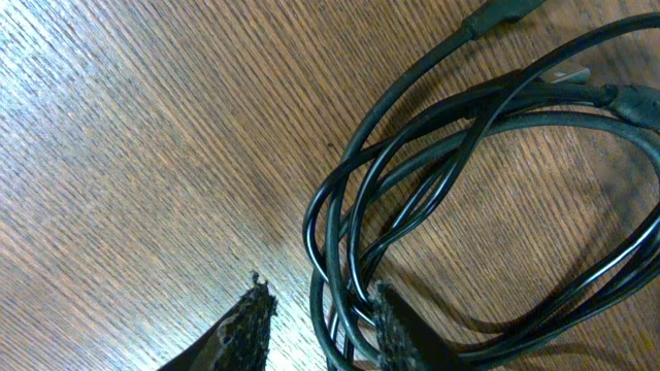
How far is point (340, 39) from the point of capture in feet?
0.313

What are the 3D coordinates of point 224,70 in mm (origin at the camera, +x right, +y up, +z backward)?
(-30, 33, -95)

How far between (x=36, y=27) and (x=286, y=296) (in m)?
0.106

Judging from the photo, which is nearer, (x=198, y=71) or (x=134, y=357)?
(x=198, y=71)

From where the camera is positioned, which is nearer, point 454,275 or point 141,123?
point 141,123

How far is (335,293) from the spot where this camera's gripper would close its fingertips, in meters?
0.009

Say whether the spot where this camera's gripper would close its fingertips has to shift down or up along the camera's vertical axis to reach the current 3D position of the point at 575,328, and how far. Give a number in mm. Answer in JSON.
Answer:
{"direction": "down", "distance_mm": 21}

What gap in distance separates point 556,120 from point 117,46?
0.419 ft

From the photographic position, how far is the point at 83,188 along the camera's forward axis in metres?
0.101

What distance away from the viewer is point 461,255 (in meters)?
0.116

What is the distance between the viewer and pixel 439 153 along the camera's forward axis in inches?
3.88

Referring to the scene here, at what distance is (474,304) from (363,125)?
0.078 metres

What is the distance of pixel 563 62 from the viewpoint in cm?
10.1

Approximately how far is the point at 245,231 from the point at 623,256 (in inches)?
5.07

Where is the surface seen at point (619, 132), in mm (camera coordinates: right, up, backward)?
(88, 16, -101)

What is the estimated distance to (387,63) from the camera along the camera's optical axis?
98mm

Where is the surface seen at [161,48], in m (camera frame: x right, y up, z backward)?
(-0.047, 0.038, -0.093)

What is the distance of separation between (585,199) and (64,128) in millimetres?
167

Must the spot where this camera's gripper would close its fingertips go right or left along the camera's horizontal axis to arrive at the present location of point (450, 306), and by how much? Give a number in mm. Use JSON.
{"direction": "right", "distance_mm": 44}

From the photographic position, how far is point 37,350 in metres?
0.114

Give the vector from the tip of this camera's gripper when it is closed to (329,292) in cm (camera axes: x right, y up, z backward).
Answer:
(0.1, -0.3, -2.0)

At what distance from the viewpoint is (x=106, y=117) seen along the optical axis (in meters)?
0.096

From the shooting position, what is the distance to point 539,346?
0.126m

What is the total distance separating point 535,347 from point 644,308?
0.045 meters

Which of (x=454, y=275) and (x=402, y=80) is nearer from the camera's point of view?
(x=402, y=80)
